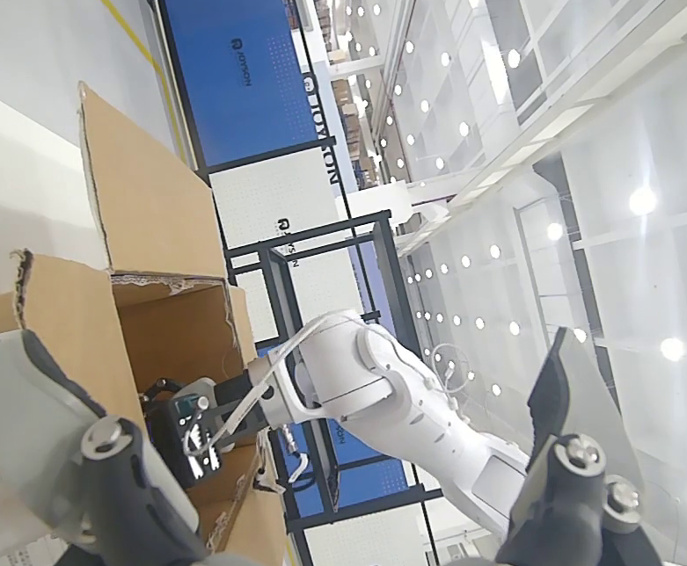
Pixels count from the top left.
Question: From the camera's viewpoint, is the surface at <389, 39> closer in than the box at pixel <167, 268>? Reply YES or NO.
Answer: NO

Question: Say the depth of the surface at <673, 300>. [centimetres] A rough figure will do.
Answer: 437 centimetres

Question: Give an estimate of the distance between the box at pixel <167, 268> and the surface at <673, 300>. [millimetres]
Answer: 5475 millimetres

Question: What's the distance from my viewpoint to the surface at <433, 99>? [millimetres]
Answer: 6682 millimetres

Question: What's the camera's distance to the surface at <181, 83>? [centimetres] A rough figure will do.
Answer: 346 centimetres

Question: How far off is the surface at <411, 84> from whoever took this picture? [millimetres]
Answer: 6631 millimetres

